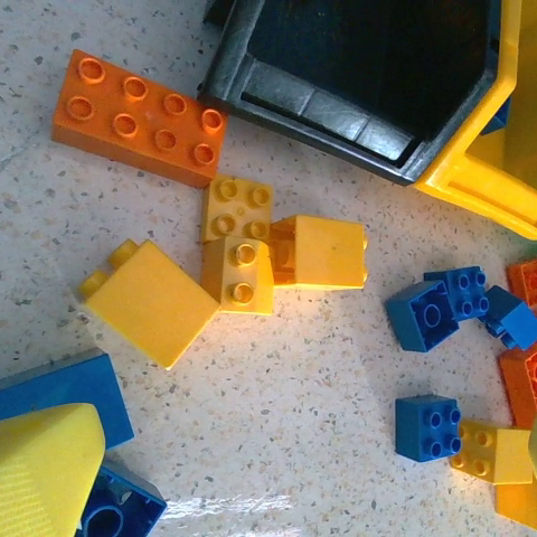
Checking alignment with the blue brick at (429, 427): does the arm go left or right?
Answer: right
State the lateral offset of the orange brick at (142, 118) with respect to the gripper tips. Round it.
Answer: left 3 inches
Distance the end effector must still advance to draw level with the blue brick at (429, 427)? Round it.
Answer: 4 inches
What is the distance between the camera and the orange brick at (142, 118)? Round it.
Answer: 7 inches
